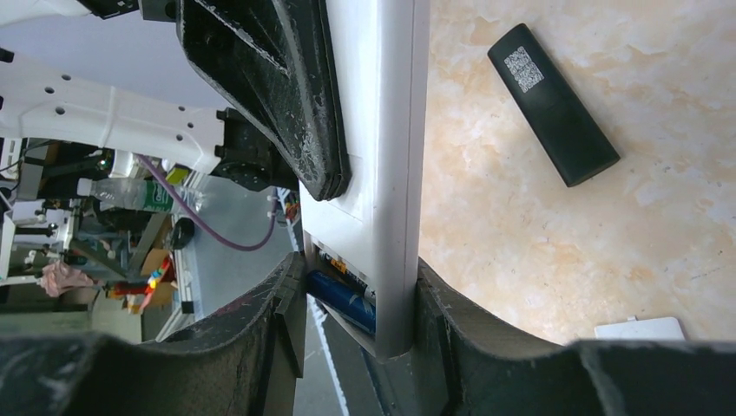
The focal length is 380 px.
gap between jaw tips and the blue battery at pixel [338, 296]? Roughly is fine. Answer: around 3 cm
